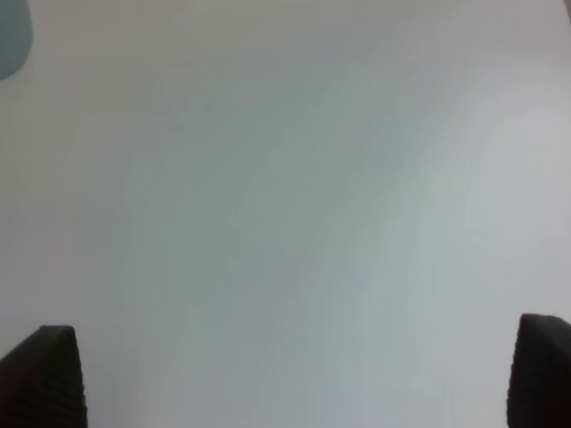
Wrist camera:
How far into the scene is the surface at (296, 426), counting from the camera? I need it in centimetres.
The depth is 36.9 centimetres.
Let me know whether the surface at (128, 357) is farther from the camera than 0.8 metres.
No
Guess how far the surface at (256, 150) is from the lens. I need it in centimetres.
The camera is 48.5 centimetres from the surface at (256, 150).
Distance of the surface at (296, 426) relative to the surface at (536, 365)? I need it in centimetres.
They're about 26.8 centimetres apart.
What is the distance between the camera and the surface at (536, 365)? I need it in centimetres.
Roughly 11.8 centimetres.
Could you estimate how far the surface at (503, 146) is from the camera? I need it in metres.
The surface at (503, 146) sits about 0.527 metres away.
